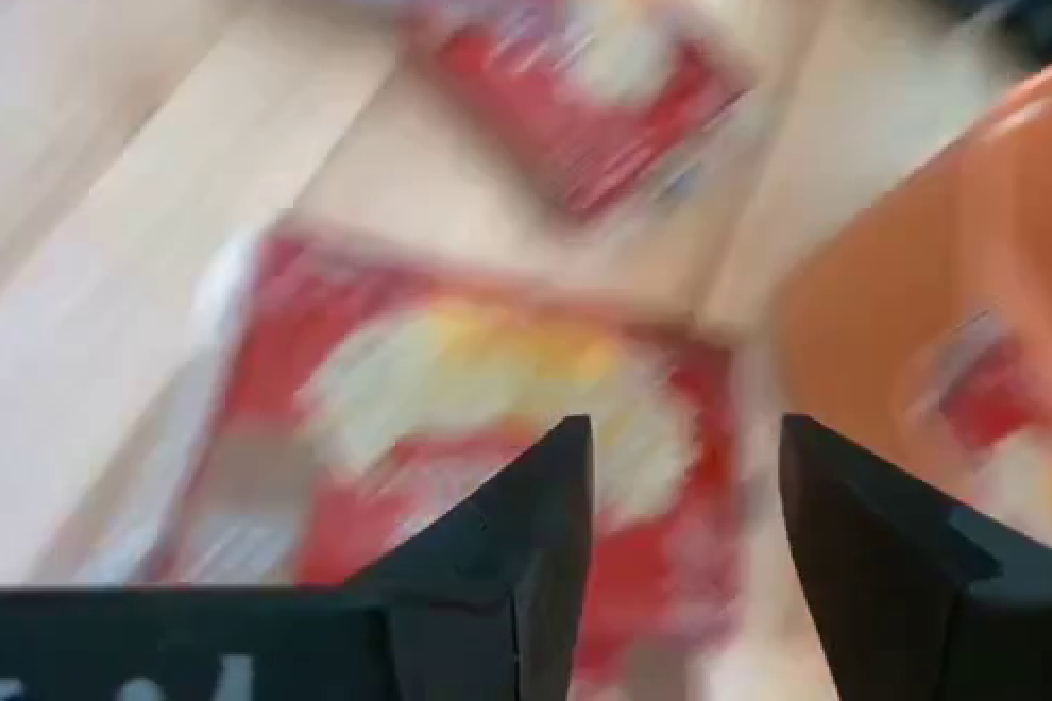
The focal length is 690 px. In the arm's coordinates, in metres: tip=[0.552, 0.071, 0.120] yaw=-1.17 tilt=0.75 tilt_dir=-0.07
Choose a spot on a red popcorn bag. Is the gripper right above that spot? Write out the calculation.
Red popcorn bag: pixel (464, 415)
Spot straight below the gripper: (513, 482)
Error right in the picture ≈ -0.020 m
Error up in the picture ≈ 0.018 m
Picture right, in the arm's axes = (cos(yaw), sin(yaw)) = (cos(-1.17), sin(-1.17)) = (0.390, -0.921)
Picture up, in the arm's axes = (-sin(yaw), cos(yaw)) = (0.921, 0.390)
Move = error right * picture right + error up * picture up = -0.020 * (0.390, -0.921) + 0.018 * (0.921, 0.390) = (0.009, 0.025) m
New position = tip + move = (0.552, 0.071) + (0.009, 0.025) = (0.561, 0.096) m
Distance to move = sqrt(0.009^2 + 0.025^2) = 0.027 m
Lined up (within 0.02 m)? 0.027 >= 0.02, so no
